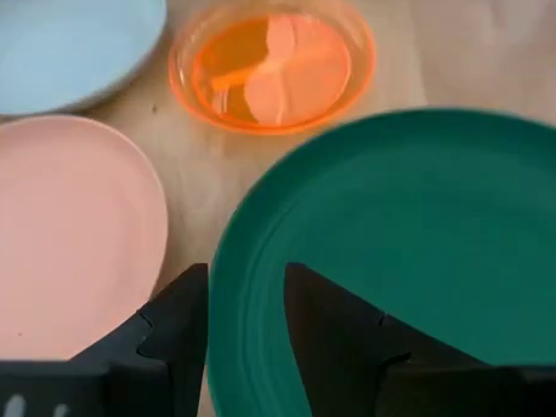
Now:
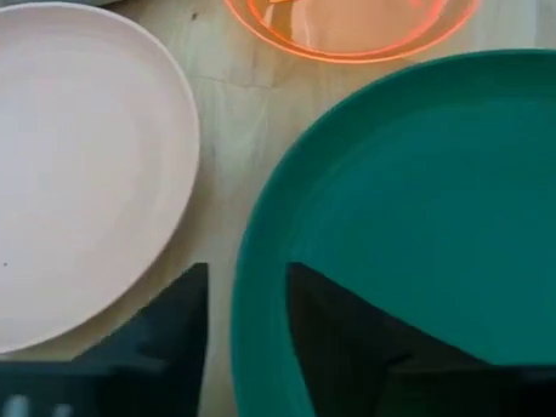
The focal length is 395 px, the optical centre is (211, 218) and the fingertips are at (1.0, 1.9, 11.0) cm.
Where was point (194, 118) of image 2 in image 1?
[161, 192]
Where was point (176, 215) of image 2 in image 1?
[156, 271]
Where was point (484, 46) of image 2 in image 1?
[388, 106]
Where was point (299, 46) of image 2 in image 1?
[242, 124]
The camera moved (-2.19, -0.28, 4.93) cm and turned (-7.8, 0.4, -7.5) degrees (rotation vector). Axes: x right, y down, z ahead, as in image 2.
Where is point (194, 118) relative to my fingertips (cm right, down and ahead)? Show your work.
In image 1: (161, 192)
Lens distortion: small
Without the rotation = (161, 192) rotated by (7.8, -0.4, 7.5) degrees = (165, 131)
Parallax in x = 165 - 194 = -29 px
Pixels from centre = 165 - 211 = -46 px
Depth = (focal length * move right - pixels from centre * move ahead) / parallax = (395 * (-2.19) - (-46) * 4.93) / (-29) = (-865.05 - (-226.78)) / (-29) = -638.27 / (-29) = 22.0 cm
Right of the camera = (x - centre x) * depth / focal length = (194 - 211) * 22.0 / 395 = -0.9 cm
Down from the camera = (y - centre y) * depth / focal length = (118 - 218) * 22.0 / 395 = -5.6 cm
Offset = (right, down, depth) - fingertips = (-0.9, -5.6, 22.0) - (1.0, 1.9, 11.0) = (-1.9, -7.5, 11.0) cm
Would the fingertips close on that exact spot? no
